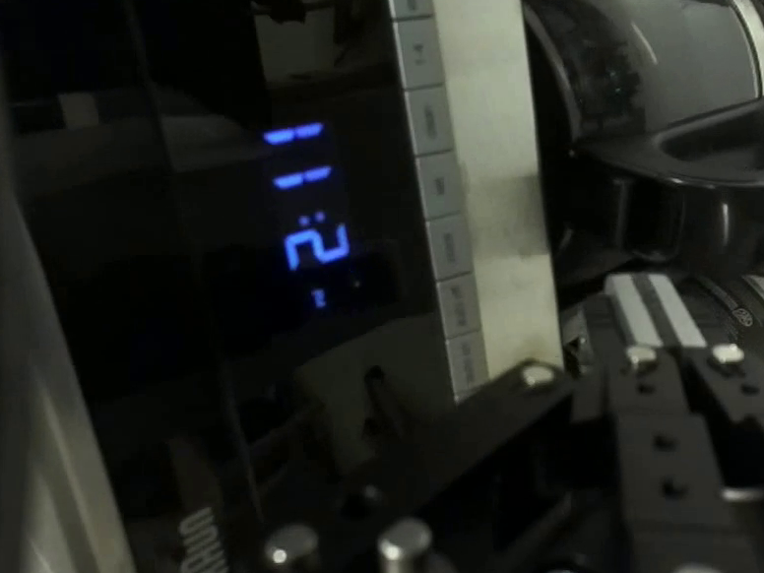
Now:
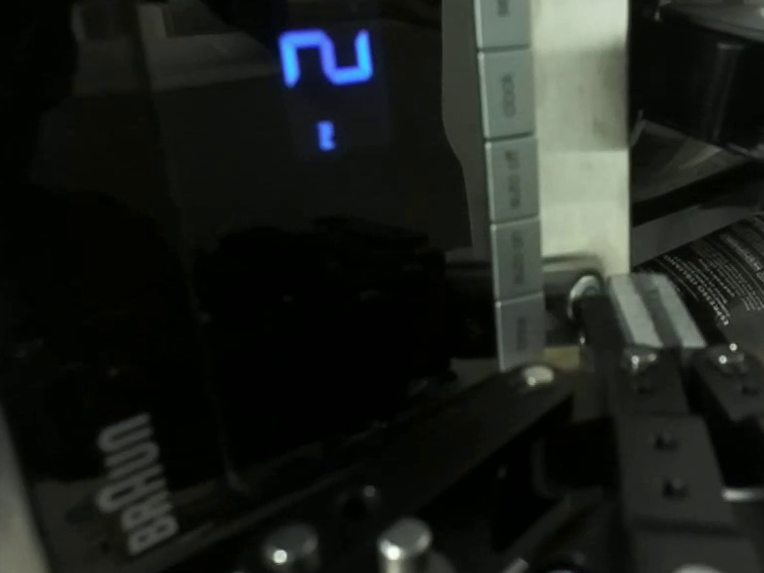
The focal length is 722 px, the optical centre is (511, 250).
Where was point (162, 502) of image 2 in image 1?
[219, 570]
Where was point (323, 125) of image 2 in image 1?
[317, 292]
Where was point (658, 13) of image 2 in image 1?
[571, 150]
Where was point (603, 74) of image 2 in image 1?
[523, 212]
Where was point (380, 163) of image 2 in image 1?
[358, 311]
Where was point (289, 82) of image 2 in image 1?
[292, 268]
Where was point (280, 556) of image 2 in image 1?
on the gripper
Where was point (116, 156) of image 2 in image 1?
[179, 338]
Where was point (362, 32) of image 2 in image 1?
[339, 225]
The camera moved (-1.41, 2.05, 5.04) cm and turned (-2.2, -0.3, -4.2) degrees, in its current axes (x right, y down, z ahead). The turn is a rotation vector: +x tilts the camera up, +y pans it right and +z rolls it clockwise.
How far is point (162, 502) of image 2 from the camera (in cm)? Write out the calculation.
In image 1: (219, 570)
Lens distortion: small
Corrected for the turn = (219, 570) rotated by (2.2, 0.3, 4.2) degrees = (207, 515)
Parallax in x = 207 - 162 = 45 px
Pixels from centre = 207 - 511 = -304 px
Depth = (focal length * move right - pixels from centre * move ahead) / parallax = (722 * (-1.41) - (-304) * 5.04) / 45 = (-1018.02 - (-1532.16)) / 45 = 514.14 / 45 = 11.4 cm
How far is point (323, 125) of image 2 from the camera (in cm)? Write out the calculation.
In image 1: (317, 292)
Lens distortion: small
Corrected for the turn = (317, 292) rotated by (2.2, 0.3, 4.2) degrees = (320, 250)
Parallax in y = 250 - 125 = 125 px
Pixels from centre = 250 - 250 = 0 px
Depth = (focal length * move down - pixels from centre * move ahead) / parallax = (722 * 2.05 - 0 * 5.04) / 125 = (1480.1 - 0) / 125 = 1480.1 / 125 = 11.8 cm
